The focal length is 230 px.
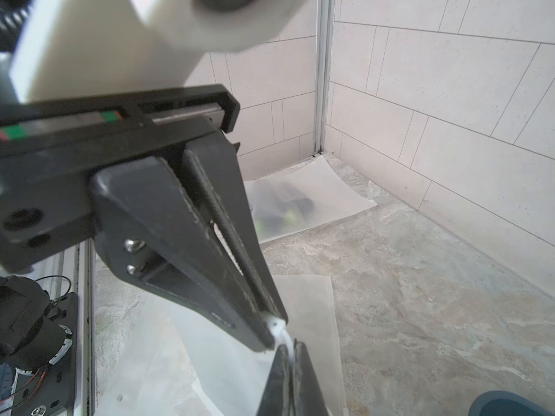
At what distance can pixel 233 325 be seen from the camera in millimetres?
93

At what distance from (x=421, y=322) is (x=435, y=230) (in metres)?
0.225

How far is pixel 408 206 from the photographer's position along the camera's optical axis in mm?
579

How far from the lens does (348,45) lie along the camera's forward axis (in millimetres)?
628

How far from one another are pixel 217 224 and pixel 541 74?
0.517 meters

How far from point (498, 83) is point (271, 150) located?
568mm

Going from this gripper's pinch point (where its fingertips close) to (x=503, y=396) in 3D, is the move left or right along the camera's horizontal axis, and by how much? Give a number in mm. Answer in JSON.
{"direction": "right", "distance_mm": 251}

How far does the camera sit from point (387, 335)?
14.40 inches

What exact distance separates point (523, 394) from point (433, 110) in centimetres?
47.2

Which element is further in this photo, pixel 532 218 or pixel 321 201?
pixel 321 201

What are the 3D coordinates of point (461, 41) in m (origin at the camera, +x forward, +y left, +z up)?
(0.412, -0.327, 0.274)

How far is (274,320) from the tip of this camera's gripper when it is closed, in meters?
0.014

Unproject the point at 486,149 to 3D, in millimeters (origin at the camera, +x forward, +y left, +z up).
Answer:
(422, -392, 102)

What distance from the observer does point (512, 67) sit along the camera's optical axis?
363 millimetres

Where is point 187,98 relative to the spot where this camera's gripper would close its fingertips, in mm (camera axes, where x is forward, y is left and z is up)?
(21, 47, 102)

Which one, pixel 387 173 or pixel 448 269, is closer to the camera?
pixel 448 269

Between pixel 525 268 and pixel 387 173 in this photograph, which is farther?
pixel 387 173

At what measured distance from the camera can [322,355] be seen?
35.5 cm

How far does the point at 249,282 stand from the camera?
97 millimetres

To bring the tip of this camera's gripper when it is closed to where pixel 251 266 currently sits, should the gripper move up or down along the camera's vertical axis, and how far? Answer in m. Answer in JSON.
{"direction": "up", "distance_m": 0.033}

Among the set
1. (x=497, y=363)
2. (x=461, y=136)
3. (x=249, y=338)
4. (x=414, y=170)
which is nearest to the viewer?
(x=249, y=338)

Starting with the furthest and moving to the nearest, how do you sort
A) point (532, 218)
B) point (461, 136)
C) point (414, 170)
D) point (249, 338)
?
point (414, 170), point (461, 136), point (532, 218), point (249, 338)

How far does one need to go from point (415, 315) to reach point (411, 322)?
0.052 ft

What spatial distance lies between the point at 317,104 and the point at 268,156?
0.742 feet

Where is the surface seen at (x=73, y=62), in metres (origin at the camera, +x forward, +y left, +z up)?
(0.070, 0.056, 0.037)

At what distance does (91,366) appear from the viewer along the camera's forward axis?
1.240ft

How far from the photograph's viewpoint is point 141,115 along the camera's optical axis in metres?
0.093
